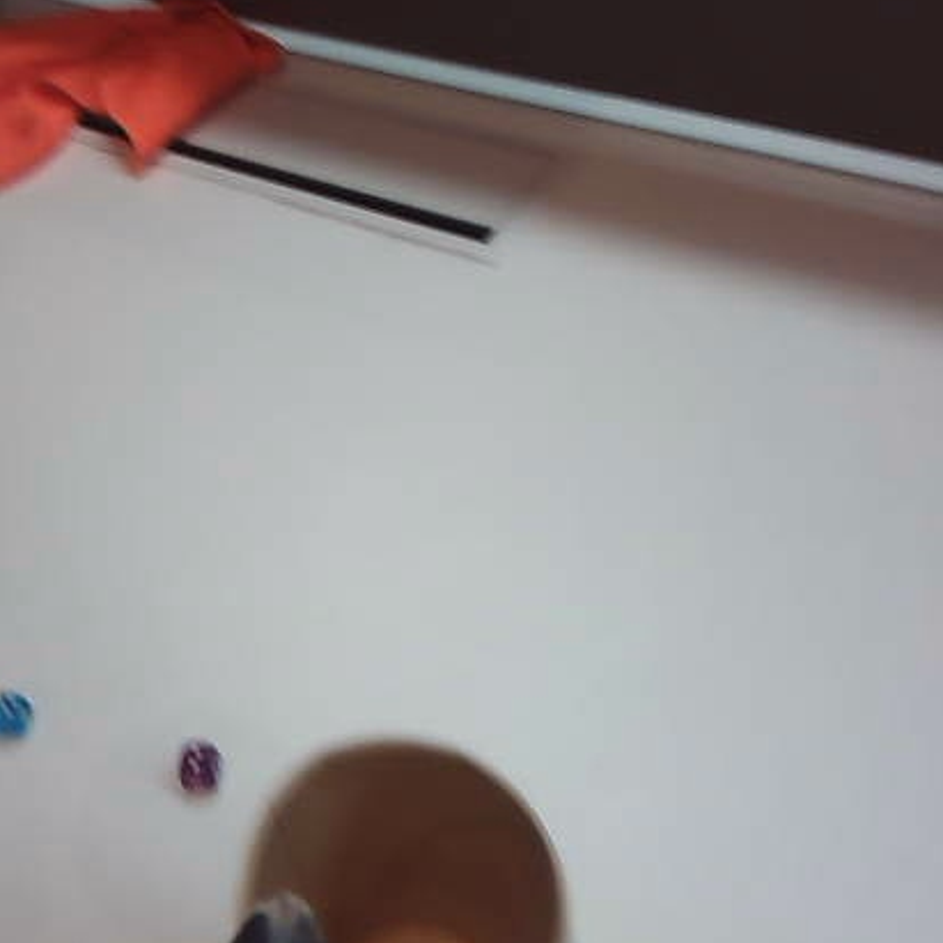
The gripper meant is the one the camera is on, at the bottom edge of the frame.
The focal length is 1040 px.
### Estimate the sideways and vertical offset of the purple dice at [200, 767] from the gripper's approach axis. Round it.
left by 5 centimetres and down by 17 centimetres

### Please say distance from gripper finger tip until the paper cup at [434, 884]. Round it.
21 centimetres

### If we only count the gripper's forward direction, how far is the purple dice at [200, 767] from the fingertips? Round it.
19 centimetres

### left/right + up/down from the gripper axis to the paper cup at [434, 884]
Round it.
right by 2 centimetres and down by 16 centimetres

